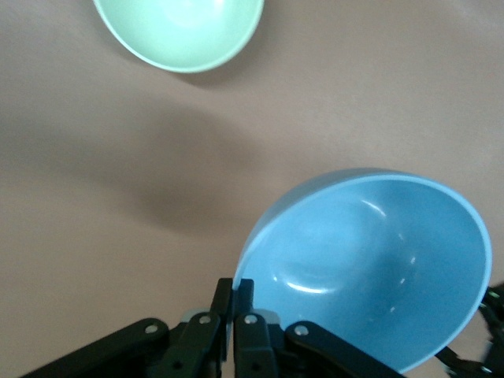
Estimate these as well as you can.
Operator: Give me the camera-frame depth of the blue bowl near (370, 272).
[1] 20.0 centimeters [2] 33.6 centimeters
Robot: 1
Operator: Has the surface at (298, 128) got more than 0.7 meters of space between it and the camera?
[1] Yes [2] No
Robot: 2
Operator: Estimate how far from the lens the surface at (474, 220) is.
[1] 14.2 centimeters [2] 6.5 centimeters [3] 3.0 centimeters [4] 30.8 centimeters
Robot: 1
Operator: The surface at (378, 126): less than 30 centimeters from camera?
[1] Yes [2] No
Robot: 2
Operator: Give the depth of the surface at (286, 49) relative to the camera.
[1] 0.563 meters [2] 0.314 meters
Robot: 2
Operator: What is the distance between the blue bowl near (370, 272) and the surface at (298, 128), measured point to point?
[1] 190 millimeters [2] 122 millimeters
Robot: 1
